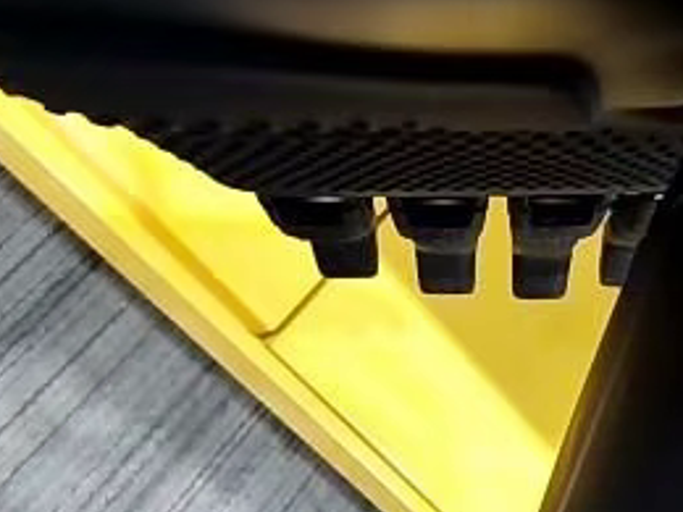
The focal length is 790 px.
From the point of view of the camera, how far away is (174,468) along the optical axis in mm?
559

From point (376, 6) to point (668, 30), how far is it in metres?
0.02

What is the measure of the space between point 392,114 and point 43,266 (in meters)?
0.52

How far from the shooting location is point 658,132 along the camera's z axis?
70mm

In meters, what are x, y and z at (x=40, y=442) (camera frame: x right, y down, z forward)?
(-0.185, 0.121, 0.538)

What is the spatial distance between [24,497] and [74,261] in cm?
15.2

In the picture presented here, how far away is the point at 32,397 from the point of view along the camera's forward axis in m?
0.54

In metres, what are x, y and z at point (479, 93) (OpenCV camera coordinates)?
(0.011, -0.012, 0.062)

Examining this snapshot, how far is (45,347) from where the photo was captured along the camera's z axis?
548 mm

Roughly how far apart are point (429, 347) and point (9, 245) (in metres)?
0.29

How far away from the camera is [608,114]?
6.4cm

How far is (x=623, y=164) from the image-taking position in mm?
80

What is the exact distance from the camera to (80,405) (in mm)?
548

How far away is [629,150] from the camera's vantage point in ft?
0.25

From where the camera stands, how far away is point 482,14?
55mm

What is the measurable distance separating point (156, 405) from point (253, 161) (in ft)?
1.63

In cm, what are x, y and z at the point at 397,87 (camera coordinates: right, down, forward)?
(0.4, -1.3, 6.3)
